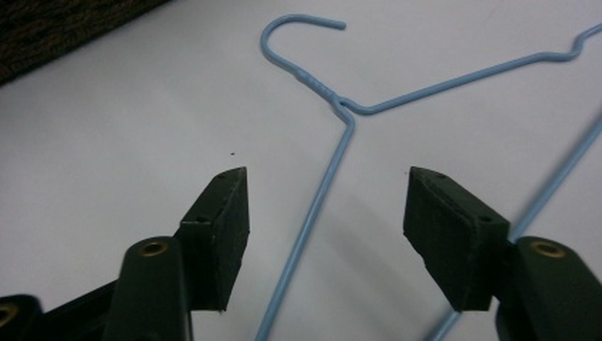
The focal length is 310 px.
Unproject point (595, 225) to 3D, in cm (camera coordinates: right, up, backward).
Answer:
(14.3, -2.7, -14.9)

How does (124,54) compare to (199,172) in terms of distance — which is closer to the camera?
(199,172)

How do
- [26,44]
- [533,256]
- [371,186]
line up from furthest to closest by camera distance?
[26,44] > [371,186] > [533,256]

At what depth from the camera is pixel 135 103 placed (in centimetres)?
19.4

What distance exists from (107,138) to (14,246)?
0.07 metres

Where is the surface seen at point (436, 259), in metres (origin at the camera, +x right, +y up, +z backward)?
(0.036, -0.023, -0.081)

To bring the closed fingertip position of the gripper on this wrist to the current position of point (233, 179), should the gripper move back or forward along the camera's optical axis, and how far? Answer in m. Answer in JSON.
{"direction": "back", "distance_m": 0.021}

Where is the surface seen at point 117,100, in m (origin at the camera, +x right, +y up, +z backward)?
(-0.117, 0.045, -0.195)

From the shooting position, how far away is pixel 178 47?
215mm

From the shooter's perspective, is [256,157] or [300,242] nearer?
[300,242]

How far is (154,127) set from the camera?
0.18 metres

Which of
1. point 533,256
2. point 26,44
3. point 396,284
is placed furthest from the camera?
point 26,44

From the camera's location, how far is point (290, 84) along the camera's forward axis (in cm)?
19.6

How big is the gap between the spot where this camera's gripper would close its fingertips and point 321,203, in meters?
0.05

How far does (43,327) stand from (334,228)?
116mm

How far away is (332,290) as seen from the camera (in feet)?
0.46

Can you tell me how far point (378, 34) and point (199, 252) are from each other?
19.9 cm

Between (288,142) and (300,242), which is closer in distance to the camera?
(300,242)

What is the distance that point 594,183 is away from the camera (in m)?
0.16

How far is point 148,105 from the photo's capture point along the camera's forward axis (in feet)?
0.63

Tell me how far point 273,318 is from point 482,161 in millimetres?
135

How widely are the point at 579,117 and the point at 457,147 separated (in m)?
0.08

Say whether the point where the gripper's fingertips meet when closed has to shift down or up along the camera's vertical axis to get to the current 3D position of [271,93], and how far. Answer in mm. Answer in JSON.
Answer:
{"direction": "up", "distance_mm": 55}

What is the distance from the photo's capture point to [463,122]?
178 mm

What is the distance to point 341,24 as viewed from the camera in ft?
0.71

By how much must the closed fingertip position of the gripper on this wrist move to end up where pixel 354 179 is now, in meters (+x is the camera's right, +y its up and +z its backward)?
(0.020, 0.001, -0.052)

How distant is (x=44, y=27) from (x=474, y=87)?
27.2cm
